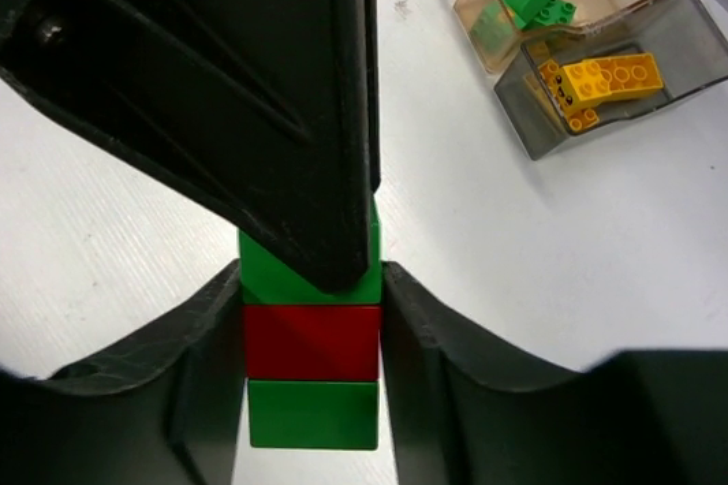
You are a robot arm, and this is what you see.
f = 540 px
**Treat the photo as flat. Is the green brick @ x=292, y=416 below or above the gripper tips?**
In the photo, the green brick @ x=292, y=416 is below the gripper tips.

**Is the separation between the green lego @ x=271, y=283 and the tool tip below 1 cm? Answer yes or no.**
no

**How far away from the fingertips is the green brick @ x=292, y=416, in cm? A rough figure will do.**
My estimate: 4 cm.

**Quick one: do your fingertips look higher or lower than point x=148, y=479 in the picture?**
The fingertips are higher in the picture.

